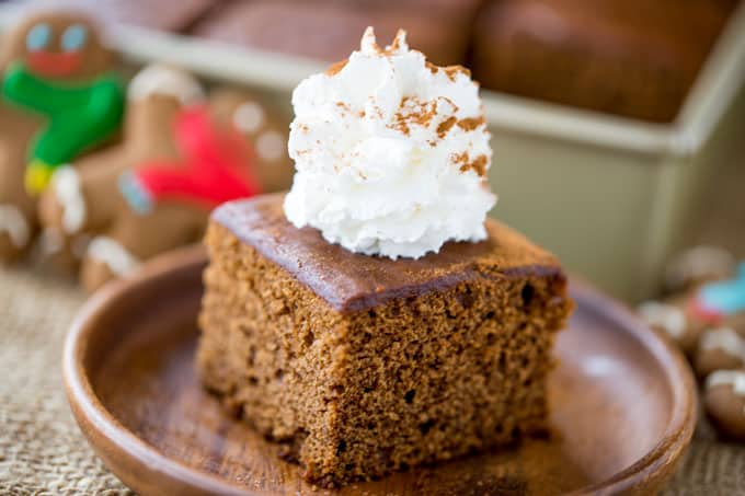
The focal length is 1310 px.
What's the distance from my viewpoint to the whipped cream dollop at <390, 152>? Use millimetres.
263
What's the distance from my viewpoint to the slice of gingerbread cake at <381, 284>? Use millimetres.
253
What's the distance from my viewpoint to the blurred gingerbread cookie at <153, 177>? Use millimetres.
357
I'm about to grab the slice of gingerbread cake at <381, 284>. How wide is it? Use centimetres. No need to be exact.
7
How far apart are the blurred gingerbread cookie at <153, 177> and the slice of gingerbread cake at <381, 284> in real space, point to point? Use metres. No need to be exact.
0.12
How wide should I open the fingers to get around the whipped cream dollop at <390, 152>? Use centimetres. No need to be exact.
4
